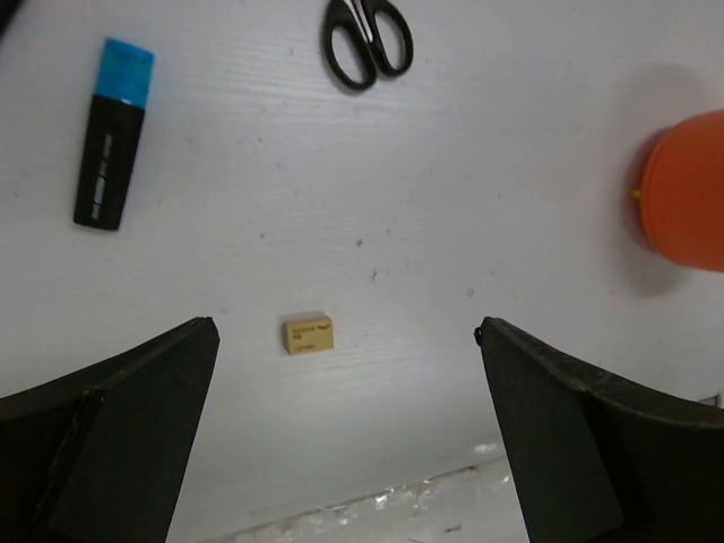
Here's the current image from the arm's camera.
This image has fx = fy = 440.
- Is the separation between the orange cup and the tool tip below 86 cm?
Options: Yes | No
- Yes
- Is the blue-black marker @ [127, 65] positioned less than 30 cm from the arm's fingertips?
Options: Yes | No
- Yes
